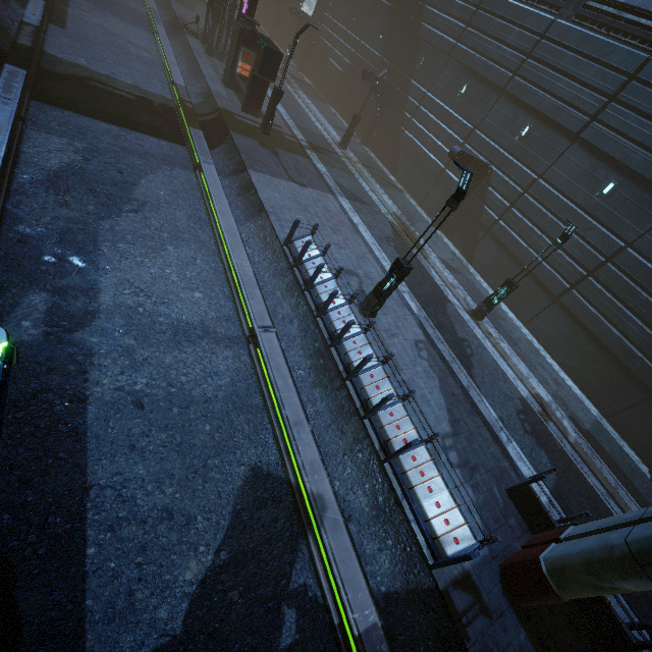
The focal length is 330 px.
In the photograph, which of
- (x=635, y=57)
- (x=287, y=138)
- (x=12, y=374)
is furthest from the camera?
(x=287, y=138)

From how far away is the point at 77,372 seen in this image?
7324 mm

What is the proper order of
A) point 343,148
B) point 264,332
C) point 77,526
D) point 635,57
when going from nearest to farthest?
point 77,526, point 264,332, point 635,57, point 343,148

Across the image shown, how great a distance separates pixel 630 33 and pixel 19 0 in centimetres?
3174

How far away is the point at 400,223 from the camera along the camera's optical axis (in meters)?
20.6

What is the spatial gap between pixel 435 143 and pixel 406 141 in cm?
301

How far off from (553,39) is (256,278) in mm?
21698

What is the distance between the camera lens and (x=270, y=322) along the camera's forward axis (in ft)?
33.2

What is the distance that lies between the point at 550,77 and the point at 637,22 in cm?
359

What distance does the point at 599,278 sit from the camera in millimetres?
16281

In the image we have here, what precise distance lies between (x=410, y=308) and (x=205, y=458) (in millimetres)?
10022

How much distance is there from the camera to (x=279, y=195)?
15289mm

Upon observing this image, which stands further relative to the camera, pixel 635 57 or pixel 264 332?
pixel 635 57

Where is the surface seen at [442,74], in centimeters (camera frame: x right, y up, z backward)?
(853, 1837, -2384)

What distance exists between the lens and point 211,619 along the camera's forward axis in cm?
575

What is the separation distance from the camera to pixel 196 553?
624 cm

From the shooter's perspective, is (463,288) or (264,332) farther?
(463,288)

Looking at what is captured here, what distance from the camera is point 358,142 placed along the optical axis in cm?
2966

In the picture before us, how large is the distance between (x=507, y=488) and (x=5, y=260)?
15000 millimetres

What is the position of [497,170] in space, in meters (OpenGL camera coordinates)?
(10.76, 9.74, -20.44)

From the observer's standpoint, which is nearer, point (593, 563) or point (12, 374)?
point (593, 563)

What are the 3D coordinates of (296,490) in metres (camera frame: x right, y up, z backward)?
(-0.69, -3.89, -7.70)

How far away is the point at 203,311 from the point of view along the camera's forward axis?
10117mm
